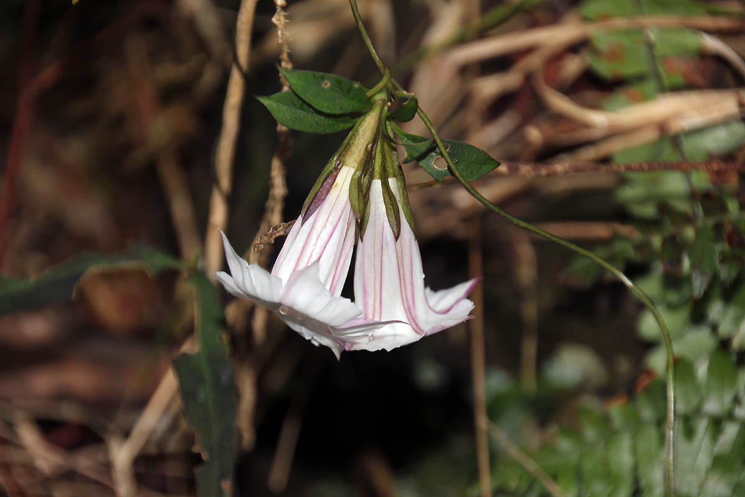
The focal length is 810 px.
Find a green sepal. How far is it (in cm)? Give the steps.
Position in the image: (399, 182)
Edges: (387, 142), (414, 234)
Size in the image = sqrt((414 - 387)^2 + (234 - 142)^2) = 96 px
Physical size ≈ 2.0 cm
Depth = focal length * physical size / size in the image = 810 * 2.0 / 96 = 16.9 cm
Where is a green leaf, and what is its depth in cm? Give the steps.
Position in the image: (457, 153)
Edges: (391, 128), (495, 168)
Size in the image = sqrt((495 - 391)^2 + (168 - 128)^2) = 111 px
Physical size ≈ 2.3 cm
Depth = focal length * physical size / size in the image = 810 * 2.3 / 111 = 16.8 cm
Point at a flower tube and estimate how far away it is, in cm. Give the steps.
Position in the image: (315, 255)
Edges: (293, 328), (375, 103)
Size in the image = sqrt((375 - 293)^2 + (328 - 103)^2) = 239 px
Physical size ≈ 4.8 cm
Depth = focal length * physical size / size in the image = 810 * 4.8 / 239 = 16.3 cm
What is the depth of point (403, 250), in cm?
16.9
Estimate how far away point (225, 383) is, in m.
0.19
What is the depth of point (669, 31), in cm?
23.8
